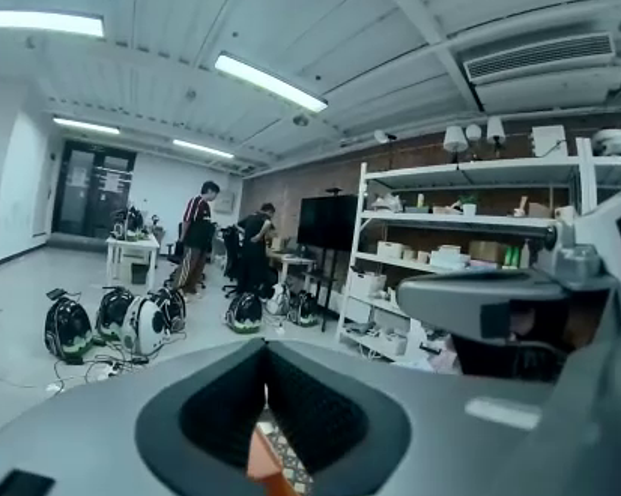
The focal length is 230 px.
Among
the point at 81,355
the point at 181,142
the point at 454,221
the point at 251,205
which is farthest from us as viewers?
the point at 251,205

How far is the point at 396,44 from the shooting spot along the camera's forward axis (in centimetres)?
157.7

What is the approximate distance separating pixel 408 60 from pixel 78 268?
201.94 inches

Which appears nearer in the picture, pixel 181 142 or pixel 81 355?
pixel 81 355

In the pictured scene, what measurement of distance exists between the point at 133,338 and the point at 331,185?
334.4 cm

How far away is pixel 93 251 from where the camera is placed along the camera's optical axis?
141.33 inches

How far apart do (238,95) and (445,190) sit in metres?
2.782

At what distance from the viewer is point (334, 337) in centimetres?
267.5

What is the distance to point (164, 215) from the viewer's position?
13.849 feet

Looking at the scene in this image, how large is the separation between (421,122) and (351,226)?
1.542 meters

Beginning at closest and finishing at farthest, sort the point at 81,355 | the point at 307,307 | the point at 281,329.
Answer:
the point at 81,355 → the point at 281,329 → the point at 307,307

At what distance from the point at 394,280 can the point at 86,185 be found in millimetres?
5866

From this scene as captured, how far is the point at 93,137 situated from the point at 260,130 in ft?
11.794

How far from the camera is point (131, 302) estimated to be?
1420mm

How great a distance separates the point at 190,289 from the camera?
116.22 inches

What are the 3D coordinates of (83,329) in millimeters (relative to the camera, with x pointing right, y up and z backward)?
(-1566, -651, -1084)

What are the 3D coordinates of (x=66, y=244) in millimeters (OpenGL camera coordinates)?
(-5091, -53, -3115)

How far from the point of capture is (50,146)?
2.295 meters

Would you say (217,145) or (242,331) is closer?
(242,331)

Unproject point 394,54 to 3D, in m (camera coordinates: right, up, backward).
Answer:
(0.886, 1.754, -1.711)

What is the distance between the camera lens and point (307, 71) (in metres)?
2.054

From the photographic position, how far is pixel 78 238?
10.720 feet

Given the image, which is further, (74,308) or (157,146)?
(157,146)
